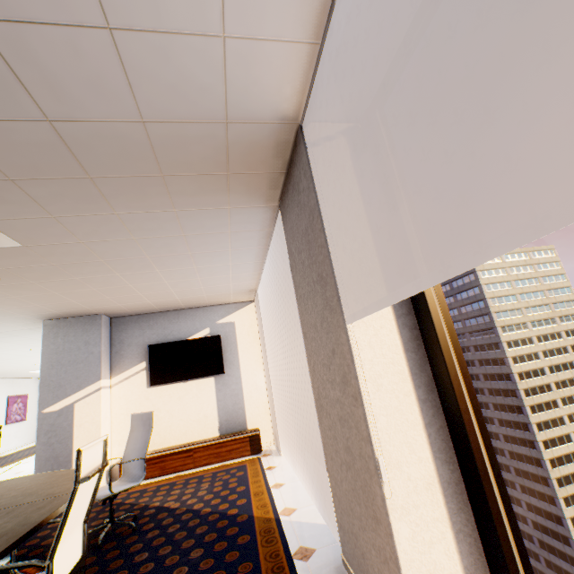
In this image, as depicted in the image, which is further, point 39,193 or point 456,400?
point 39,193

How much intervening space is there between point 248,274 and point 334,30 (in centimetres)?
366

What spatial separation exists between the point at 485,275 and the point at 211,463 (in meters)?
81.5

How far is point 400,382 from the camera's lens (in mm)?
1549

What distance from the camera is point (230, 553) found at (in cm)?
244

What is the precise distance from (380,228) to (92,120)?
1.85m

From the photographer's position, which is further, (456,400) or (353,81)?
(353,81)

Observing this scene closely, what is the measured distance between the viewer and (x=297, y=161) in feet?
6.97

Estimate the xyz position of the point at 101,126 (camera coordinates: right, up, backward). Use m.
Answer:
(-1.12, 0.97, -1.73)

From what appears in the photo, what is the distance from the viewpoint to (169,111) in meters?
1.72

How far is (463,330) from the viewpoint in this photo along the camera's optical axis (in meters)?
75.2

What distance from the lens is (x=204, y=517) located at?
316 cm

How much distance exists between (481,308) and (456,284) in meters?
8.92

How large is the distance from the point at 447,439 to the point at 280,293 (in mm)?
4386

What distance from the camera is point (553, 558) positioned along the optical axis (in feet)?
193

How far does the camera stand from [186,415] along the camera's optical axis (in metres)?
5.66

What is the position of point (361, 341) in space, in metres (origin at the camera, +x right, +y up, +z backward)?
(0.41, -0.30, -1.58)

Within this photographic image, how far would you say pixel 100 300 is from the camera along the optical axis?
4805mm

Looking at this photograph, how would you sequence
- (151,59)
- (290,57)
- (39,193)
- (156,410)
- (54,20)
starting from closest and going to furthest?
(54,20), (151,59), (290,57), (39,193), (156,410)

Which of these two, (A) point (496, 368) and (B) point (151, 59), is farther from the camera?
(A) point (496, 368)

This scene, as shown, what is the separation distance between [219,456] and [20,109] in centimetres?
538

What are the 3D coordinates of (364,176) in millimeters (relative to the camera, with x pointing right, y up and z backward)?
(519, 741, -1921)

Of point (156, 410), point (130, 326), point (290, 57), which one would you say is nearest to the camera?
point (290, 57)
